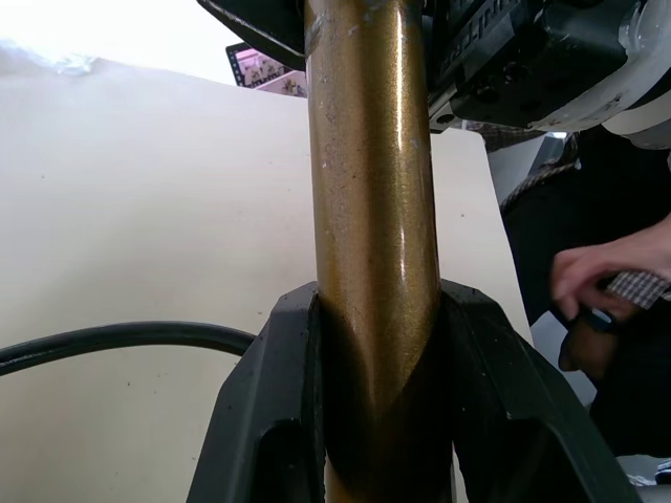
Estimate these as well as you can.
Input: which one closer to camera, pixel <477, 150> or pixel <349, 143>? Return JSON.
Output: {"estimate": "pixel <349, 143>"}
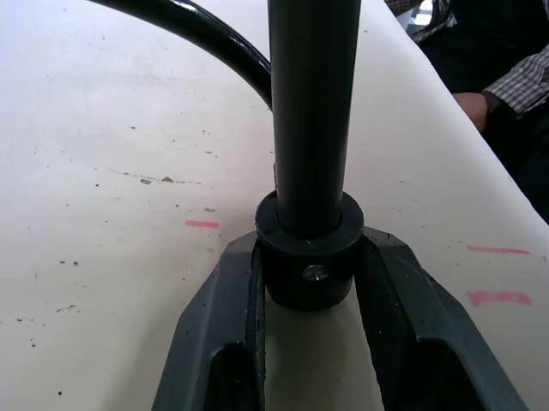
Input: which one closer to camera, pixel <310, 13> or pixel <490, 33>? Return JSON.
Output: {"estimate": "pixel <310, 13>"}
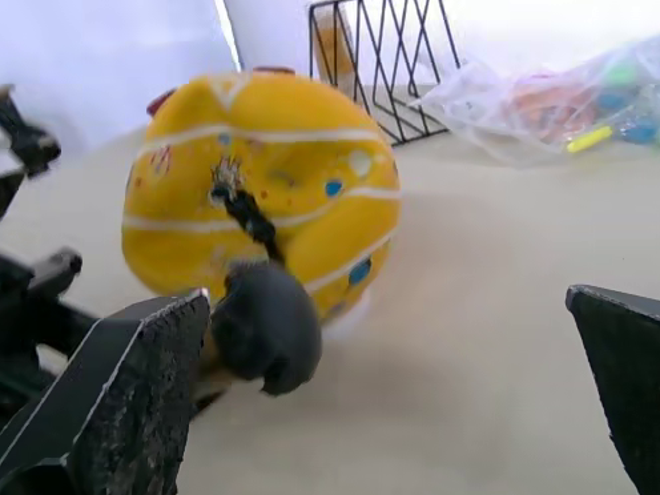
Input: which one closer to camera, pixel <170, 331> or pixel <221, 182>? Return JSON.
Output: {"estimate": "pixel <170, 331>"}
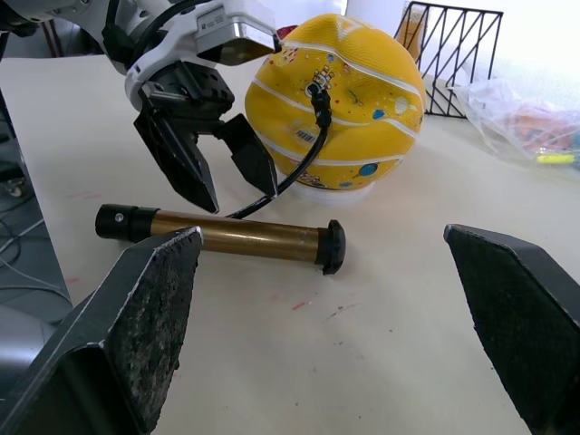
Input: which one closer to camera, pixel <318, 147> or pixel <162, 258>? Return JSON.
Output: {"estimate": "pixel <162, 258>"}
